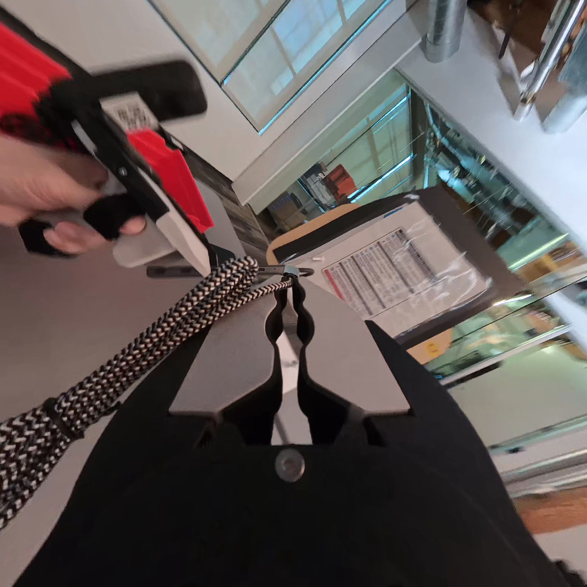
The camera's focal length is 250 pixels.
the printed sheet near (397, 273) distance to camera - 17.9 in.
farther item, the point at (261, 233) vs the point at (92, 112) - The point at (261, 233).
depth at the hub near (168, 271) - 8.3 in.
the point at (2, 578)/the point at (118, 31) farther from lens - The point at (118, 31).
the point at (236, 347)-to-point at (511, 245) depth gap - 145.9 in.
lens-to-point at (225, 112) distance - 107.7 in.
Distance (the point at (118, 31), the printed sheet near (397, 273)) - 113.2 in.
